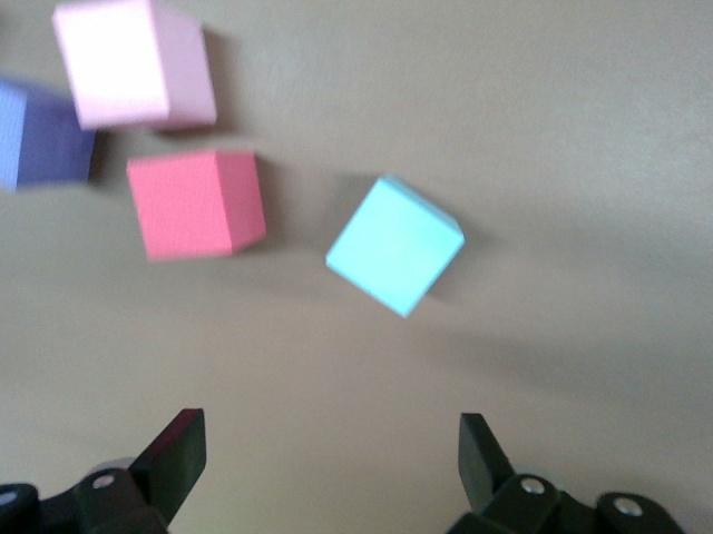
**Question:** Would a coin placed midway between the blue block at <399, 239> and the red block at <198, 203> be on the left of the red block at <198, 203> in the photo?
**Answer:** No

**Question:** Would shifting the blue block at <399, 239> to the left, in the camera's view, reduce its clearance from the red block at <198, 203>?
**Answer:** Yes

